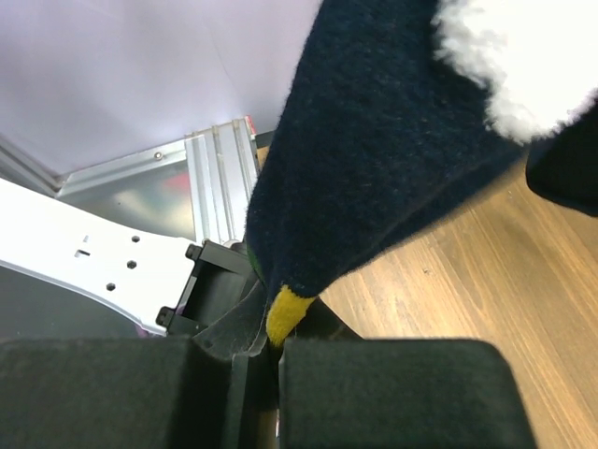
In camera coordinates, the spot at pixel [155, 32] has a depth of 0.39 m.
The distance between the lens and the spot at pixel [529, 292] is 0.35 m.
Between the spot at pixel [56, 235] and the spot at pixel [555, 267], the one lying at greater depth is the spot at pixel [555, 267].
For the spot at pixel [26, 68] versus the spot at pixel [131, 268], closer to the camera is the spot at pixel [131, 268].
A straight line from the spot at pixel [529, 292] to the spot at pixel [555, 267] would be 0.04 m long.
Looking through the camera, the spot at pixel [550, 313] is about 0.34 m away.
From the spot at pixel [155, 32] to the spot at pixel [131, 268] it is 0.28 m.
